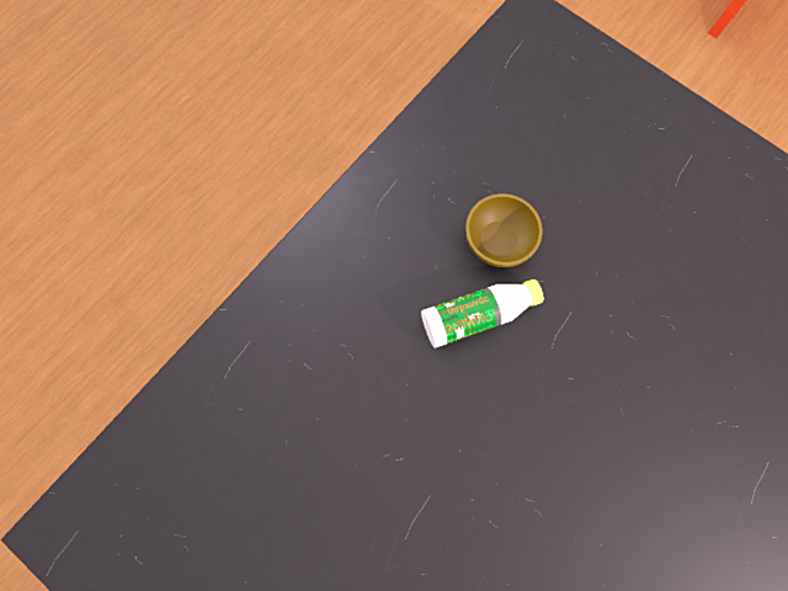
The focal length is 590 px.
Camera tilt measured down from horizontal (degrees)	75°
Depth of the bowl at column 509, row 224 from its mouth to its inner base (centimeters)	3.3 centimeters
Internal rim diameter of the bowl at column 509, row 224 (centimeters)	8.6 centimeters
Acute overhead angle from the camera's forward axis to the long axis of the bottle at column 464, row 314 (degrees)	69°
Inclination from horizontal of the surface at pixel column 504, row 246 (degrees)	1°
